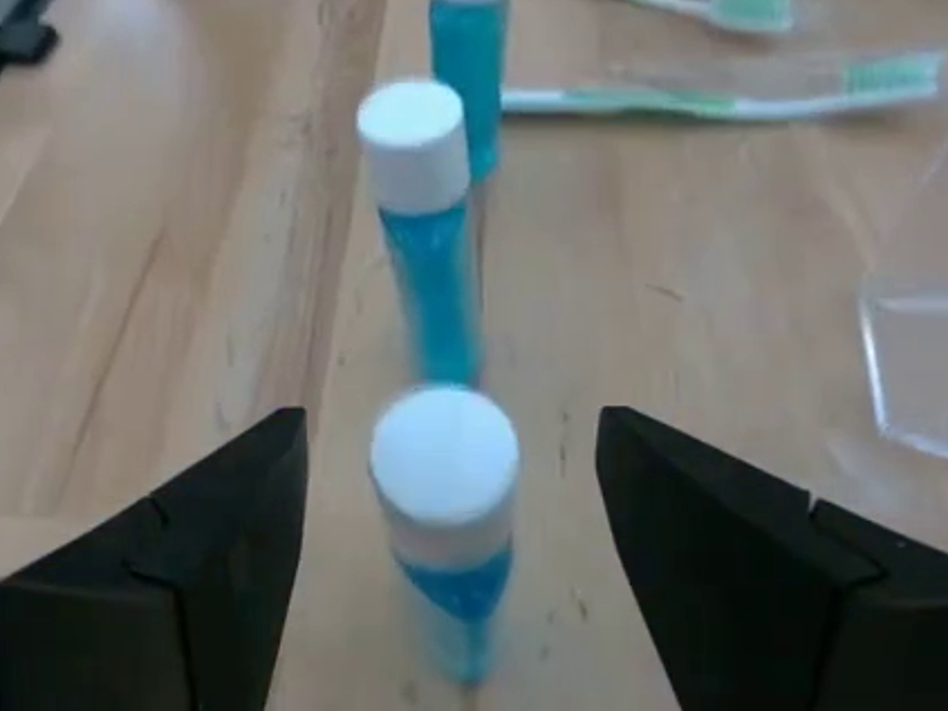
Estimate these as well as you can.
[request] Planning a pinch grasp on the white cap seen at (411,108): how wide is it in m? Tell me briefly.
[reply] About 0.021 m, judging by the image.
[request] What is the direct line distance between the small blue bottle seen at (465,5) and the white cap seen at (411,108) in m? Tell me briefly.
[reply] Somewhere around 0.073 m.
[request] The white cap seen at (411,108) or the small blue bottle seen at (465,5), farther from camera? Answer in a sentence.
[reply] It would be the small blue bottle.
